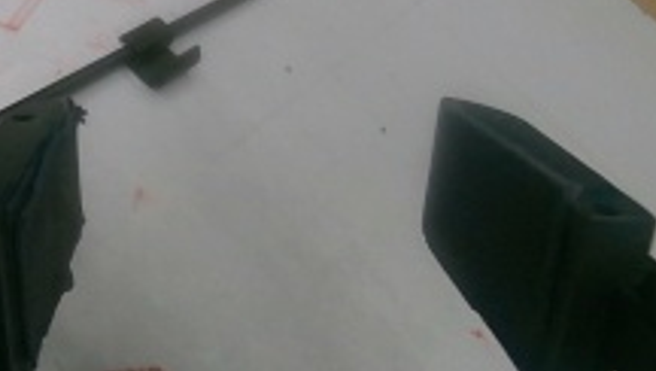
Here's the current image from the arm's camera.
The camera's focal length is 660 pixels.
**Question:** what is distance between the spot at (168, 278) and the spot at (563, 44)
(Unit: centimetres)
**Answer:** 23.6 centimetres.

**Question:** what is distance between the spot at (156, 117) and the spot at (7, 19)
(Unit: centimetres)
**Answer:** 4.8 centimetres.

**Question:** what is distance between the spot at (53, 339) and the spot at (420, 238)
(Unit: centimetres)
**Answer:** 11.2 centimetres.

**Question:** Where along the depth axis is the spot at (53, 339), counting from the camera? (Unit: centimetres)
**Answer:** 13.3 centimetres.

